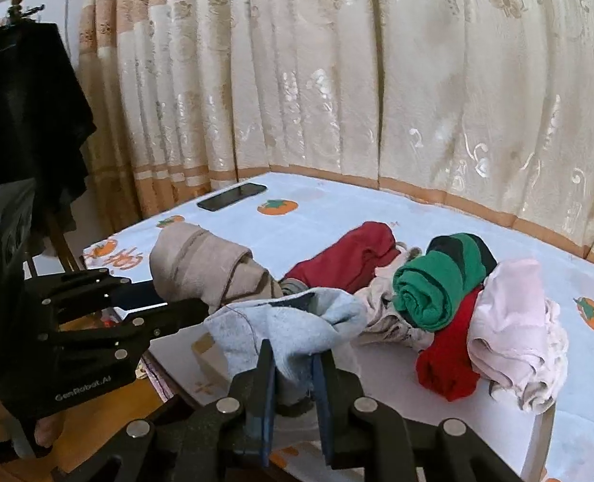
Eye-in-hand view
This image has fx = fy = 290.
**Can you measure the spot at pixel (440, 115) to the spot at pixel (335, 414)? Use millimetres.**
~584 mm

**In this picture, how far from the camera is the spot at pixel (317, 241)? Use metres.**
~0.462 m

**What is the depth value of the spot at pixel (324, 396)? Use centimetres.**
~7.9 cm

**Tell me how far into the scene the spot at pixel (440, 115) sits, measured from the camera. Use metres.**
~0.493 m

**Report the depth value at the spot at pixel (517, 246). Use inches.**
~16.9 in

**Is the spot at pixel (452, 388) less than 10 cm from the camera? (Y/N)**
N

